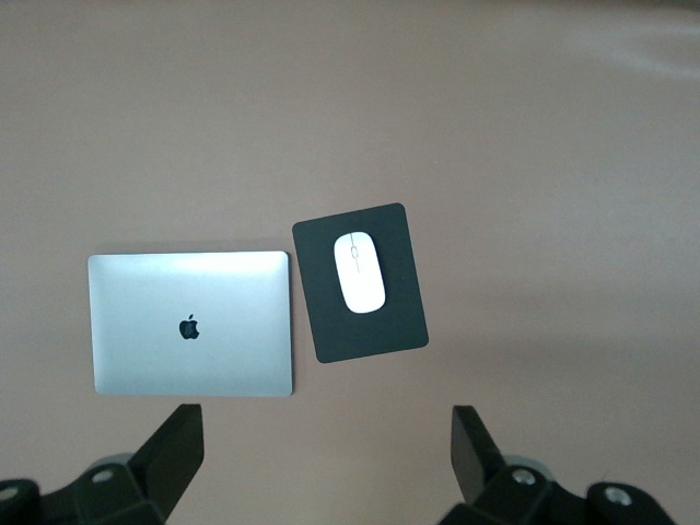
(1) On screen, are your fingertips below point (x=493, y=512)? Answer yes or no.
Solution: no
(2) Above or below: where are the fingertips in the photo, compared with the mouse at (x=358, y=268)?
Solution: below
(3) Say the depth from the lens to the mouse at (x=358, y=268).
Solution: 23.3 inches
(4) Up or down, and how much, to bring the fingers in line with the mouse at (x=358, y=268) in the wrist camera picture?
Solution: 0.9 inches up
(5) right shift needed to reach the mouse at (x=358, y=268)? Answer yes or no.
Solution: yes
